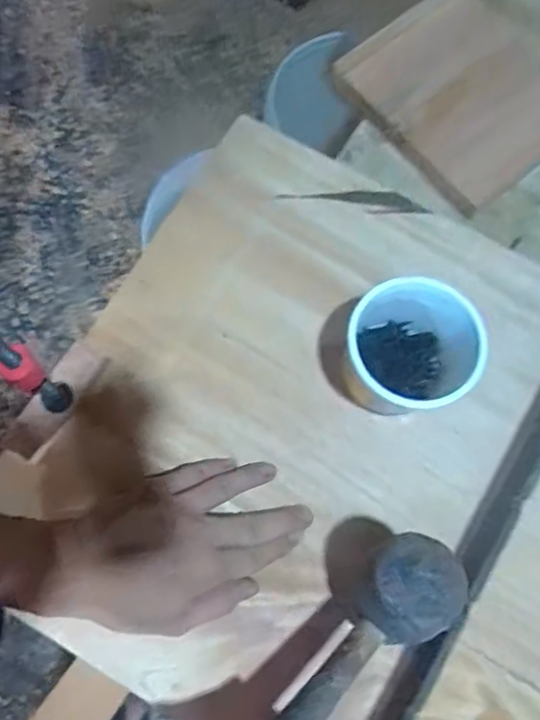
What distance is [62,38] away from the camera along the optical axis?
1607 millimetres

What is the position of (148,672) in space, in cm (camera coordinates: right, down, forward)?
(-8.8, 22.8, 42.6)

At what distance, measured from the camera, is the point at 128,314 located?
495 millimetres

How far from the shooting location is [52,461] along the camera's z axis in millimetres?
463

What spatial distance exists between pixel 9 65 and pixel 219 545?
156.3 centimetres

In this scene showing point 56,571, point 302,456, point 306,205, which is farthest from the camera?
point 306,205

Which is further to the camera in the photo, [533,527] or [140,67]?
[140,67]

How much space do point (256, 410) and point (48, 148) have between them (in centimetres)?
125.3

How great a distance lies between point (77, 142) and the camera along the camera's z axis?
1512 millimetres

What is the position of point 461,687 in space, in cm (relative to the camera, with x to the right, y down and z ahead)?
(13.9, 23.8, 43.7)

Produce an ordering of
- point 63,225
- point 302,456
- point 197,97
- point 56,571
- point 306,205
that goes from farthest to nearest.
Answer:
point 197,97 > point 63,225 > point 306,205 > point 302,456 > point 56,571

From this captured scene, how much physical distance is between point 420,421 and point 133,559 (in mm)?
253

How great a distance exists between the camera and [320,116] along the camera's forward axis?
1248mm

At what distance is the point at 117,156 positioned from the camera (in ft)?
4.962

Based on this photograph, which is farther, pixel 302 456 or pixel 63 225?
pixel 63 225

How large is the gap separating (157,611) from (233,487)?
106 millimetres

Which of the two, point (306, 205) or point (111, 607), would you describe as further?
point (306, 205)

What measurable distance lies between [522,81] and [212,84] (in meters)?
1.120

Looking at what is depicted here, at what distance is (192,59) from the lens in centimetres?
164.0

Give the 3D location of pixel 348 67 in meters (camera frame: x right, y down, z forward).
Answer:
(0.077, -0.289, 0.644)

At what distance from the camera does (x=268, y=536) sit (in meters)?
0.441

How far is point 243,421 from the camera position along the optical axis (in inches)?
19.25

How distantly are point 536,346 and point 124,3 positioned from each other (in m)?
1.564
